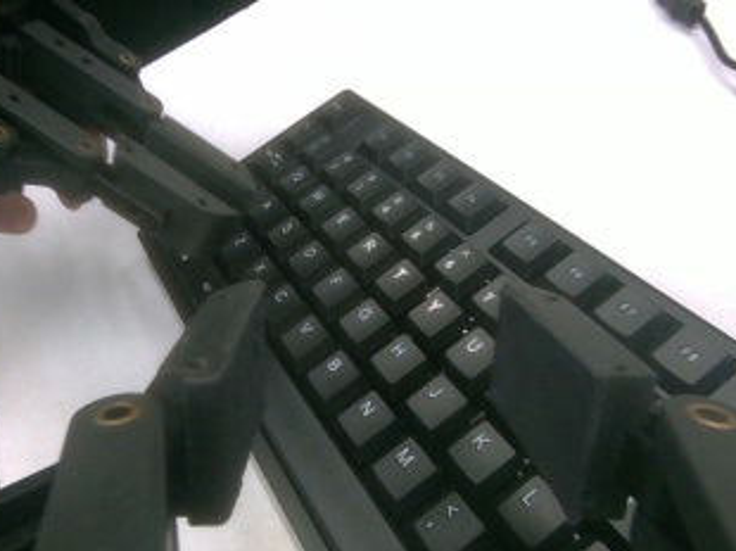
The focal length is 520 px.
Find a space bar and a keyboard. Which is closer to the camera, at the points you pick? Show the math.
Space bar: at (357, 533), depth ≈ 13.8 cm
Keyboard: at (385, 241), depth ≈ 19.7 cm
Compare the depths: 13.8 < 19.7
Closer to the camera: space bar
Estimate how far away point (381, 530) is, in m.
0.136
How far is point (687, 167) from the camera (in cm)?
20.1
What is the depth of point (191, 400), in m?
0.070
